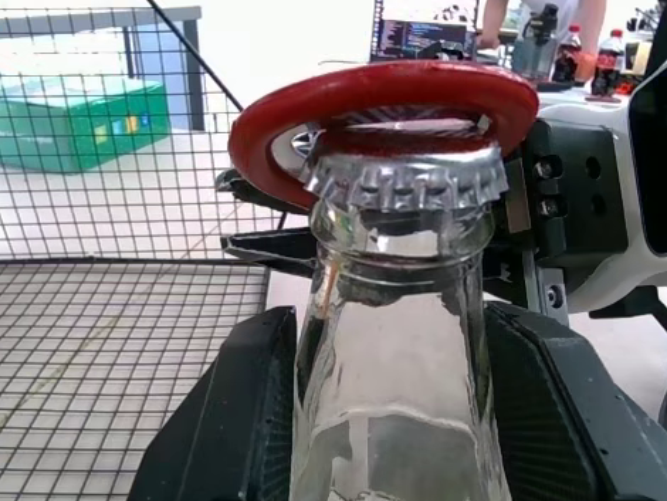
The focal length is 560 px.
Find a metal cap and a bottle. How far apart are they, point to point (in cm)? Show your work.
Metal cap: at (449, 168), depth ≈ 7.8 cm
Bottle: at (373, 405), depth ≈ 9.3 cm
Difference in the image plane ≈ 3.8 cm
Depth difference = 9.3 - 7.8 = 1.5 cm
Straight-line distance = sqrt(difference in the image plane^2 + depth difference^2) = sqrt(3.8^2 + 1.5^2) = 4.1 cm
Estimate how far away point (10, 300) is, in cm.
35.1
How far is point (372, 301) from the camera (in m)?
0.09
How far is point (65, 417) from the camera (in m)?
0.26
